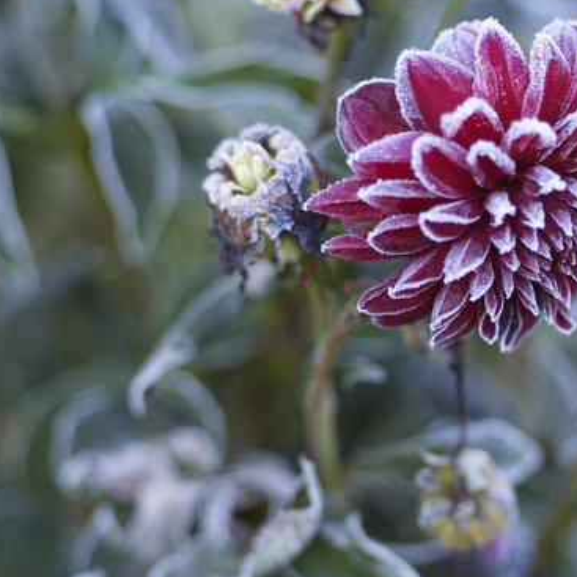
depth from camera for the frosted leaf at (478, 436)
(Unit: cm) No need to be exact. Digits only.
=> 49
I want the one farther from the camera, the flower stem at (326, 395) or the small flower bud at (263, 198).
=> flower stem
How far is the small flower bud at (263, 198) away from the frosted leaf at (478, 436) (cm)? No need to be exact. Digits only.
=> 13
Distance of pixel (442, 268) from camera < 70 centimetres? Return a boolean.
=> true
